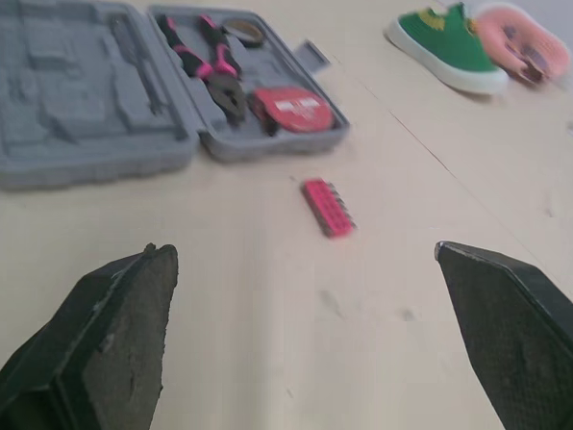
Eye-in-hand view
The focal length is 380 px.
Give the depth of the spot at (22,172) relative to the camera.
about 19.6 centimeters
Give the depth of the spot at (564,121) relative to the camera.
about 49.5 centimeters
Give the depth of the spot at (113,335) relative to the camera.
about 6.1 centimeters
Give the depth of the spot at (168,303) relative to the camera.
about 9.3 centimeters
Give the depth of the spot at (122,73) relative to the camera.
about 27.4 centimeters
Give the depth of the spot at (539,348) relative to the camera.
about 6.3 centimeters
